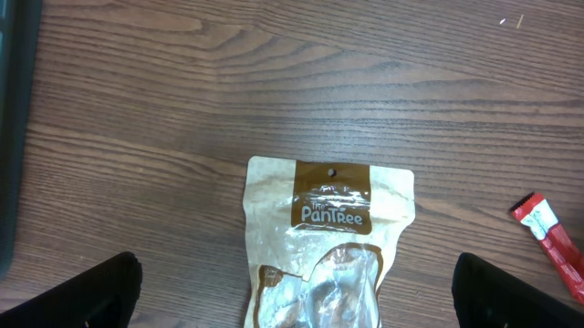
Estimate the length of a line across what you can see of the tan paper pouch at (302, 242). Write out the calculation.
Real size ≈ 13.9 cm
Endpoints: (246, 242), (396, 242)
Size in the image = 396 - 246 = 150 px
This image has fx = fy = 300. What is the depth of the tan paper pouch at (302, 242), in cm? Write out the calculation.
Depth = focal length × real size / size in the image = 300 × 13.9 / 150 = 27.8 cm
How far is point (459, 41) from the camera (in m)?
0.273
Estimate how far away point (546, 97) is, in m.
0.278
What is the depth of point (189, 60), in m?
0.269
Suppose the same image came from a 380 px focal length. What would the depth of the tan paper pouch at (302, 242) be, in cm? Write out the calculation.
Depth = focal length × real size / size in the image = 380 × 13.9 / 150 = 35.2 cm
